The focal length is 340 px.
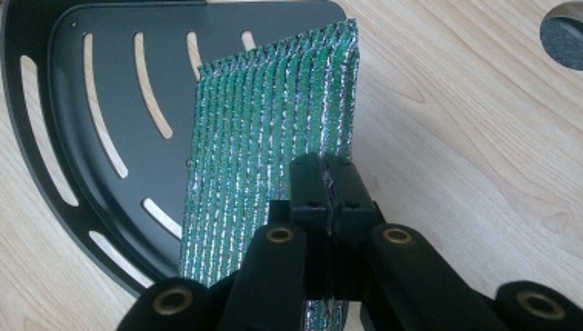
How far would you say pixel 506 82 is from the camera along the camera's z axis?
0.715 feet

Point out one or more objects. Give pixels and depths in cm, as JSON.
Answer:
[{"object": "black quarter-round tray", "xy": [59, 114], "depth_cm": 23.6}]

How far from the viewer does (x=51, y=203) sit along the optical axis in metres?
0.184

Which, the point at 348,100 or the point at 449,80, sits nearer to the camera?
the point at 348,100

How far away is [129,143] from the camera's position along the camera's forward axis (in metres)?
0.229

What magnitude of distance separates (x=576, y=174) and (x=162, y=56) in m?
0.281

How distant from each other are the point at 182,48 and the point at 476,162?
0.213 m

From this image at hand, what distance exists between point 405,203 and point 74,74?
0.250 metres

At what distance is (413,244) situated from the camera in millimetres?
70

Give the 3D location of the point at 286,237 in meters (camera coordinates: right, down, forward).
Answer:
(-0.001, 0.016, 0.073)

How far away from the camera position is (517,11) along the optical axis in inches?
8.92

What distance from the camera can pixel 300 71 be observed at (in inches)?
4.82

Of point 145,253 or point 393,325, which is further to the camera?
point 145,253

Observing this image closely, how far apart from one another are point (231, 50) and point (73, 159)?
13.5cm

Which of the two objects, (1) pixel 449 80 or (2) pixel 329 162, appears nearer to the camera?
(2) pixel 329 162

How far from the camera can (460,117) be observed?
0.709 feet

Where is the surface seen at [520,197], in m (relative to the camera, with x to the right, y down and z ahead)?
(0.139, 0.020, 0.204)

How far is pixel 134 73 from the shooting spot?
23.9 cm
